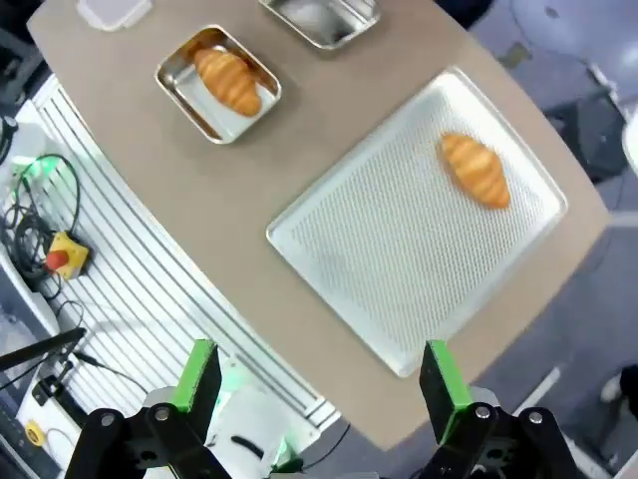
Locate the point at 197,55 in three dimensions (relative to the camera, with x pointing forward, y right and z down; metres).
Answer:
(0.492, -0.192, -0.300)

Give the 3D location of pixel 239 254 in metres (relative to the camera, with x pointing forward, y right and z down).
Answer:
(0.526, -0.119, 0.012)

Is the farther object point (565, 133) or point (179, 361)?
point (565, 133)

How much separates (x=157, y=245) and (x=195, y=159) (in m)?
0.24

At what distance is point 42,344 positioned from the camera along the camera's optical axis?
19.09 inches

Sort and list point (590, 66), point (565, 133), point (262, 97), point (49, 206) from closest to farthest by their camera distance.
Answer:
point (262, 97), point (49, 206), point (565, 133), point (590, 66)

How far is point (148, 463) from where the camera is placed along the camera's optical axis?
83 mm

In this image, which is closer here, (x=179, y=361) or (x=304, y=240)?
(x=304, y=240)

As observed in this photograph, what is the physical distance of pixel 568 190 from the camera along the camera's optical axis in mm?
518

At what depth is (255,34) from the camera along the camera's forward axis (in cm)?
51.8

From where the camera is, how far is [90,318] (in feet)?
2.19

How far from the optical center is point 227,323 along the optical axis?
67.1 cm

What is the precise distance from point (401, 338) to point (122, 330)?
559mm

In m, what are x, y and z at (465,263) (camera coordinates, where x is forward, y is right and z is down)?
(0.522, 0.221, 0.026)

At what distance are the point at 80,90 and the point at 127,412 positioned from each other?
0.68 m

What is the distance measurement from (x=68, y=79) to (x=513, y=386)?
188.9 cm

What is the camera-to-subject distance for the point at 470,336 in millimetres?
526

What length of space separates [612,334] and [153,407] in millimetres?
2057

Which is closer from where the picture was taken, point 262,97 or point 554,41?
point 262,97

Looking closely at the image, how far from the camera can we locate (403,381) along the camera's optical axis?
1.737 feet

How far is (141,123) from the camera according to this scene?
0.52 meters

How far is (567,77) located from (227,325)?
188.4cm

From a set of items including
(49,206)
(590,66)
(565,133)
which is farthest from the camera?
(590,66)
